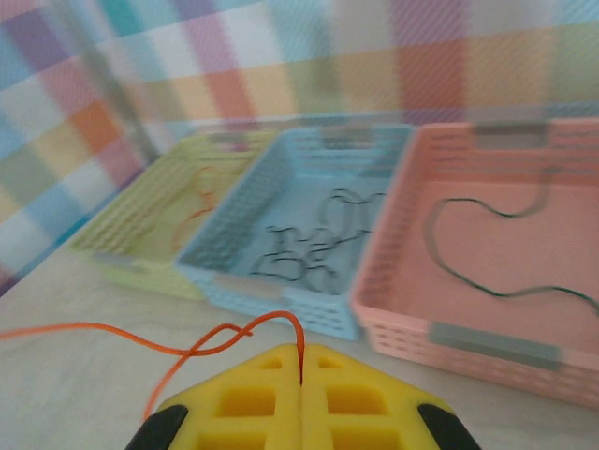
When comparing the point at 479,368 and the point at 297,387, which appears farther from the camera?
the point at 479,368

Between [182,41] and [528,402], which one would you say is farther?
[182,41]

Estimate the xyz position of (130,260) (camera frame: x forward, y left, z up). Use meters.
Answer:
(0.431, 0.194, -0.040)

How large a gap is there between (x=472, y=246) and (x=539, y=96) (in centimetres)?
20.9

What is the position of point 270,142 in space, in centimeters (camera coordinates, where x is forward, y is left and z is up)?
(55.4, 3.6, 12.5)

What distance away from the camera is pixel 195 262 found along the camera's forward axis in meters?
0.43

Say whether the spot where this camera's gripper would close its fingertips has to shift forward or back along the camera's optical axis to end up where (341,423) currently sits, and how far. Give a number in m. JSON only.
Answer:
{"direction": "back", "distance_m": 0.033}

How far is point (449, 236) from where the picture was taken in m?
0.42

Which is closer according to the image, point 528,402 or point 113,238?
point 528,402

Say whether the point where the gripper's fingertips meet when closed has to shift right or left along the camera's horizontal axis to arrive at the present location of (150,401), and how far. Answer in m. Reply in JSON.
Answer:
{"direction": "left", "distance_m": 0.153}

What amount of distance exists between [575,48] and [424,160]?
0.631 feet

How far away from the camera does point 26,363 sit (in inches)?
18.66

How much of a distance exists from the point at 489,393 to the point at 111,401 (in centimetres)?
37.3

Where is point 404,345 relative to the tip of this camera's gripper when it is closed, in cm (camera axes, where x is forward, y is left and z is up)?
(21.9, -9.2, -6.6)

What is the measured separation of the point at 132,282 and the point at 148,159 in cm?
46.4

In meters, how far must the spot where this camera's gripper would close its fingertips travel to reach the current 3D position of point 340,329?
0.27

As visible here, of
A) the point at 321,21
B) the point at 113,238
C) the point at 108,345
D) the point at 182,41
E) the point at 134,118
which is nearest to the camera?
the point at 108,345

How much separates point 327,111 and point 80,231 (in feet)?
1.35

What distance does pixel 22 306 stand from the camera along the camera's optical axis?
572 millimetres

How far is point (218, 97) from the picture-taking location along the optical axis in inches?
26.70

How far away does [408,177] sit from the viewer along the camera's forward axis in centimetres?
42.8

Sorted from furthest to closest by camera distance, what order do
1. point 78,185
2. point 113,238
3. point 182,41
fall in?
point 78,185 > point 182,41 > point 113,238

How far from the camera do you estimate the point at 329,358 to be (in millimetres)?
83

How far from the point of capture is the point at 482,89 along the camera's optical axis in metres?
0.47

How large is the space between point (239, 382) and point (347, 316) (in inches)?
10.44

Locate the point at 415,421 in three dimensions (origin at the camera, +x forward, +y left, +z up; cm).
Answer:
(5.9, -1.9, -3.1)

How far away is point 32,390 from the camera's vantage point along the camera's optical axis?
437 millimetres
